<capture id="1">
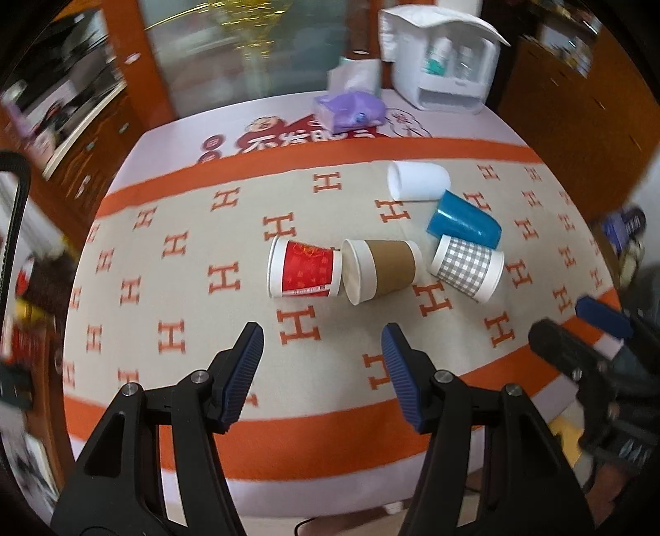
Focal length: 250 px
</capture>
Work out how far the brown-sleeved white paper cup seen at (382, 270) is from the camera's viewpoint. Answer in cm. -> Approximately 27.0 cm
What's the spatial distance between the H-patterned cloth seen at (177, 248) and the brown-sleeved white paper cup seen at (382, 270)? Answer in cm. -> Approximately 31.3 cm
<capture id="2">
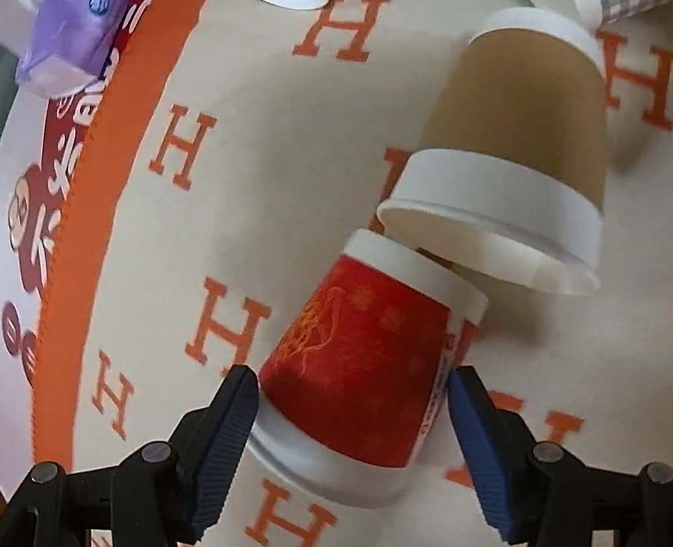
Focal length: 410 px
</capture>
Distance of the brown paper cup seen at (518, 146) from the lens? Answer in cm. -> Approximately 9.7 cm
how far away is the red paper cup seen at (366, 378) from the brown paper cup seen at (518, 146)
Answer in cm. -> Approximately 7.8 cm
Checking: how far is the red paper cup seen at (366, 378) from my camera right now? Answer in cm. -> Approximately 11.5 cm
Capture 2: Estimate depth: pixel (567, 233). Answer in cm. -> Approximately 9.3 cm
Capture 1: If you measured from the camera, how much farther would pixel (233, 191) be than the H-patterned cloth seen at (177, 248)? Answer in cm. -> Approximately 5.7 cm
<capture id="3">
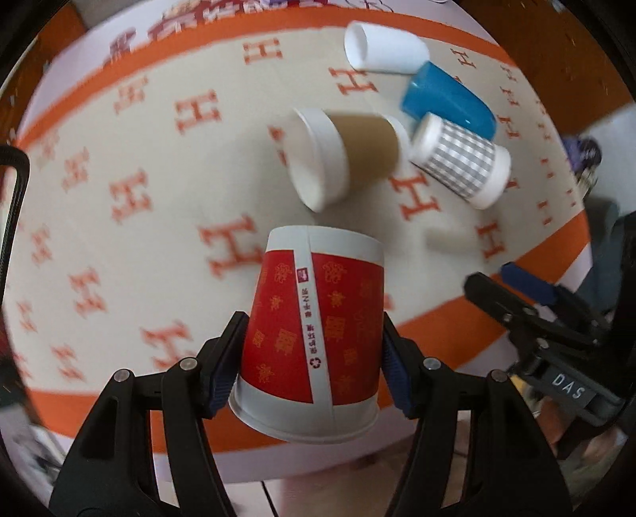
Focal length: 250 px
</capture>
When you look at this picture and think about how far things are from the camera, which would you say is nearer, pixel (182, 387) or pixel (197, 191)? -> Pixel (182, 387)
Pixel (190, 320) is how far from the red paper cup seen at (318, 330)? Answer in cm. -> Approximately 15.1 cm
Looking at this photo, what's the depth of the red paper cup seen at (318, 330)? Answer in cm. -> Approximately 8.1 cm
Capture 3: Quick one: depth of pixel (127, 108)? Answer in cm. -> Approximately 19.4 cm
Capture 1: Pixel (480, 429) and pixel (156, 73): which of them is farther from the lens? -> Pixel (156, 73)
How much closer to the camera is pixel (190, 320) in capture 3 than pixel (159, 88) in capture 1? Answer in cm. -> 31.3 cm
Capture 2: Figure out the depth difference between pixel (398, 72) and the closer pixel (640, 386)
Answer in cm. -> Approximately 4.9 cm
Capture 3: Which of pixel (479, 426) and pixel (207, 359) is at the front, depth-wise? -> Pixel (479, 426)
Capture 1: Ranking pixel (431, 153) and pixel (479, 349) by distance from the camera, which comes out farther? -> Pixel (431, 153)
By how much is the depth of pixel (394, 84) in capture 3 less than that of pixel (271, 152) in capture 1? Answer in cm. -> 23.1 cm
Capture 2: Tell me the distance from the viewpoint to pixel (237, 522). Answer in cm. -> Approximately 20.2 cm
